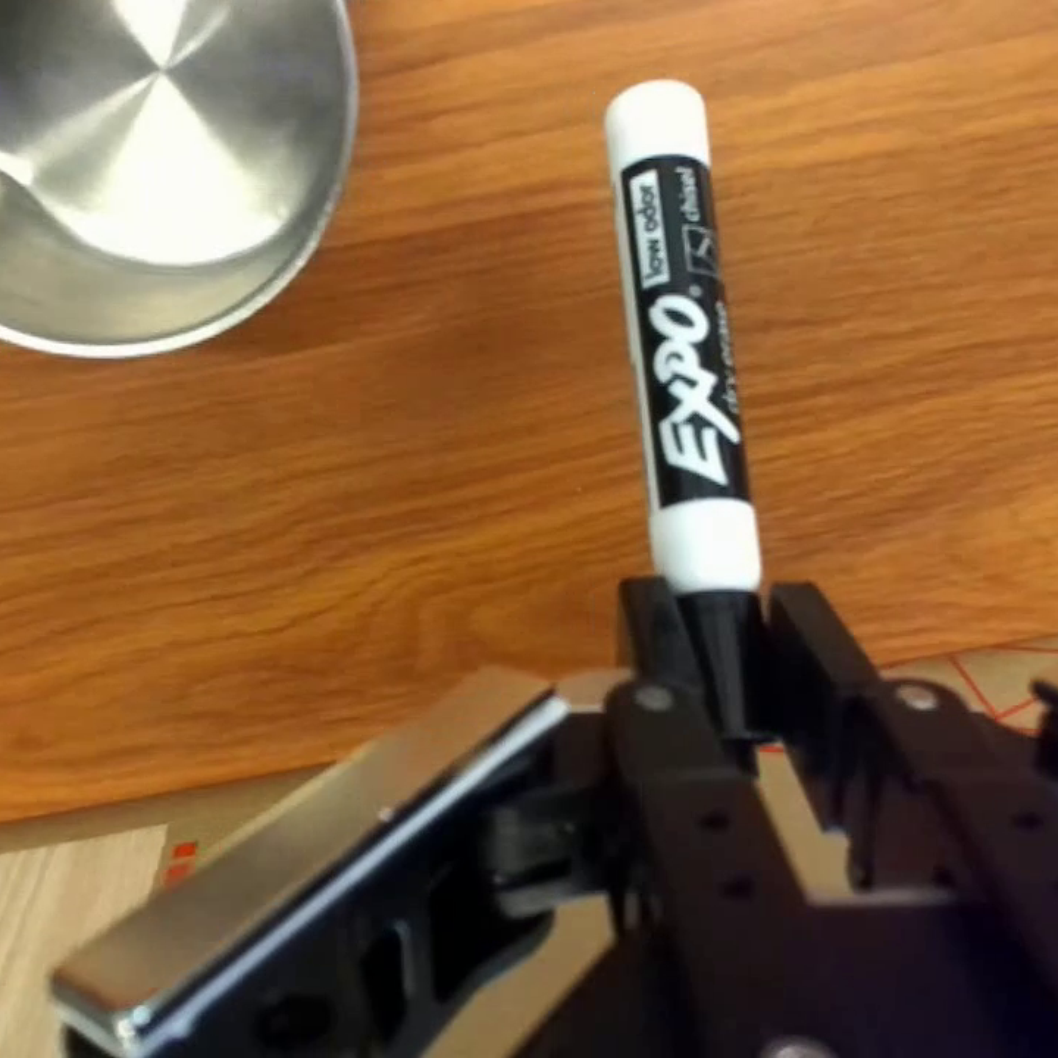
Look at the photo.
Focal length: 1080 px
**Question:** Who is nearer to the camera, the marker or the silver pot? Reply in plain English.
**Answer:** It looks like the marker is nearer.

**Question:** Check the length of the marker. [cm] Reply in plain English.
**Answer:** Roughly 11 cm at its longest.

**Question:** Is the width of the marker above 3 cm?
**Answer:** nope

